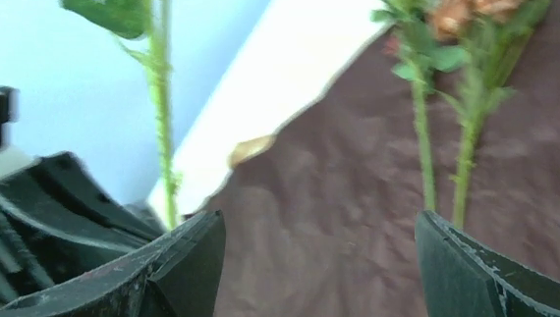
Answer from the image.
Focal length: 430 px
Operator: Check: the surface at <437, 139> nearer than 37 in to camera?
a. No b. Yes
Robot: b
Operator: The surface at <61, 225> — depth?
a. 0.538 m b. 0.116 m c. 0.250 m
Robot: c
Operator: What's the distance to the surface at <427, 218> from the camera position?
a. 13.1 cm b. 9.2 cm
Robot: a
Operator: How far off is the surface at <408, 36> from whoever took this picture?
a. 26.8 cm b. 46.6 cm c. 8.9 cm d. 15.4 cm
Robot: b
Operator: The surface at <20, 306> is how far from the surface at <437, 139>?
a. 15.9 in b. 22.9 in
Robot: a
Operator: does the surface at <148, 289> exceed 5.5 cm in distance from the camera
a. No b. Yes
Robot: b
